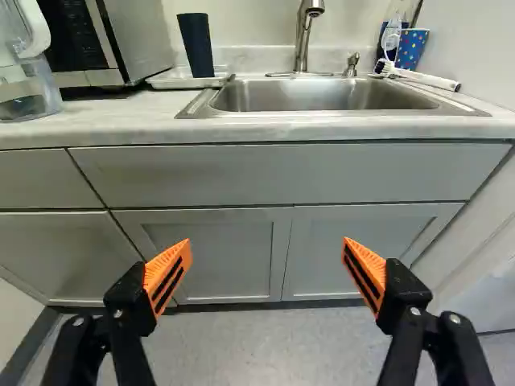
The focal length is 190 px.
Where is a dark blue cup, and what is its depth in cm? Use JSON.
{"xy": [196, 44], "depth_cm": 56.4}
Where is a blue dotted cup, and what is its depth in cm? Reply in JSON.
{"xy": [410, 47], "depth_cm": 64.7}
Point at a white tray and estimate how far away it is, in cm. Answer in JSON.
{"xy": [170, 81], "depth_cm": 54.4}
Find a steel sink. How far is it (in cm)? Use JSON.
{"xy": [321, 96], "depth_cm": 74.5}
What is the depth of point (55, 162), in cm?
37.3
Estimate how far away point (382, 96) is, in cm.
64.5
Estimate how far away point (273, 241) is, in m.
0.601
